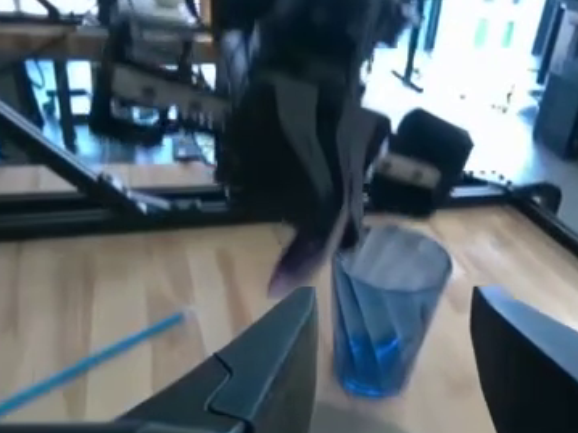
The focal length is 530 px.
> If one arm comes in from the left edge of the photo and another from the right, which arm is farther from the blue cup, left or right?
left
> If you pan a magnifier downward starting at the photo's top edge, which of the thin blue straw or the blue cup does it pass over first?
the blue cup
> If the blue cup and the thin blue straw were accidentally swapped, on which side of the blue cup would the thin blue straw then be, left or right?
right
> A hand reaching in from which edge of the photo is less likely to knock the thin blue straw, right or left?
right
